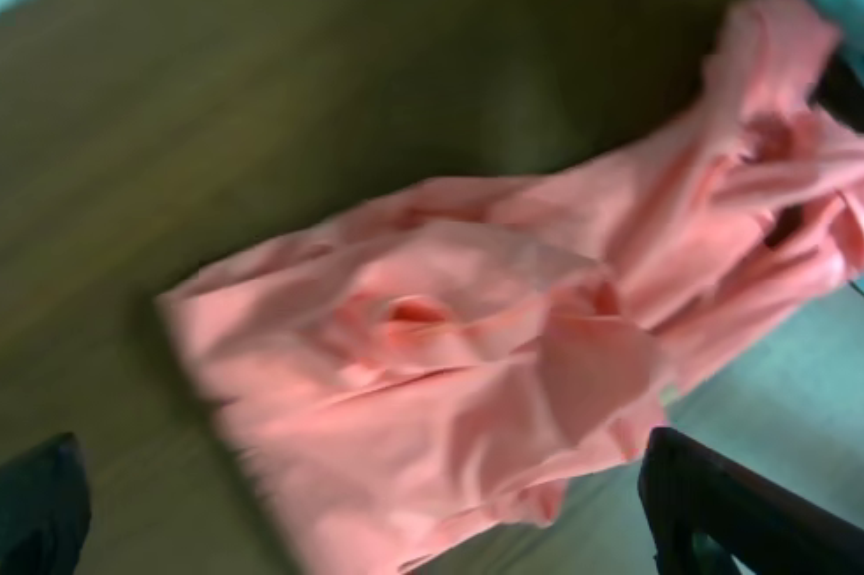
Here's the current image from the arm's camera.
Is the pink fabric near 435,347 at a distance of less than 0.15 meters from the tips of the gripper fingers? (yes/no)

Yes.

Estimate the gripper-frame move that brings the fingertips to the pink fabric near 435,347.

Right 0.022 meters / down 0.037 meters / forward 0.086 meters.

